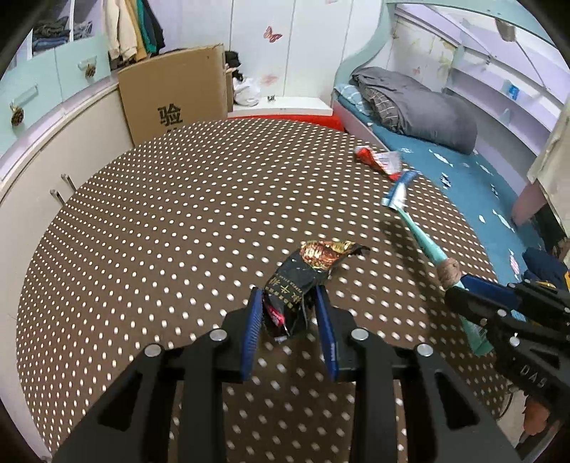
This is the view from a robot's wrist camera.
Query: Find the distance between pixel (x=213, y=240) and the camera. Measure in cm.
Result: The camera is 16.9 cm from pixel (x=213, y=240).
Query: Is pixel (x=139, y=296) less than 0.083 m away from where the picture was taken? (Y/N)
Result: N
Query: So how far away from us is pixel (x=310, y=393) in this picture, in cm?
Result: Around 10.7 cm.
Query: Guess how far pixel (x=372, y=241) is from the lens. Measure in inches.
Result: The depth is 7.1 in.
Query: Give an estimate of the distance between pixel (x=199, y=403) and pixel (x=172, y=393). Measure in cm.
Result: Approximately 2.3 cm.
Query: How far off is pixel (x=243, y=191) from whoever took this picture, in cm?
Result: About 20.8 cm from the camera.
